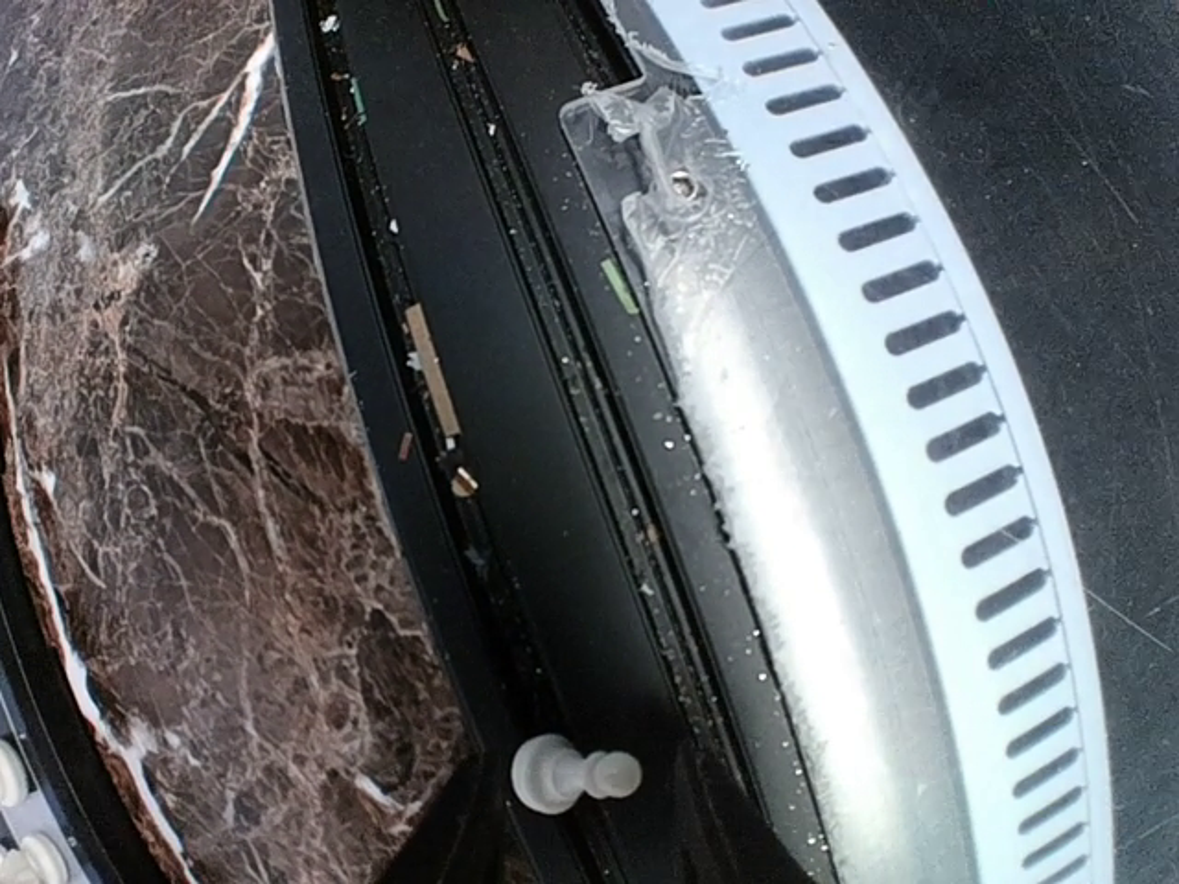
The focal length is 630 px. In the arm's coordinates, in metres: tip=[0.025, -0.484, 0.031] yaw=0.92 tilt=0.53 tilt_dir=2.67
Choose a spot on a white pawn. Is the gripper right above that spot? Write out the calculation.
White pawn: at (555, 774)
Spot straight below the gripper: (594, 758)
Offset right in the picture: about -0.009 m
Offset up in the picture: about -0.005 m
Picture right, in the arm's axes = (cos(yaw), sin(yaw)) = (cos(0.92), sin(0.92)) = (0.606, 0.796)
Picture up, in the arm's axes = (-sin(yaw), cos(yaw)) = (-0.796, 0.606)
Move = offset right * picture right + offset up * picture up = -0.009 * (0.606, 0.796) + (-0.005) * (-0.796, 0.606) = (-0.001, -0.010) m
Target = tip + move = (0.025, -0.484) + (-0.001, -0.010) = (0.024, -0.494) m
Length of the move = sqrt((-0.001)^2 + (-0.010)^2) = 0.010 m
Lined up (within 0.02 m)? 0.010 < 0.02, so yes
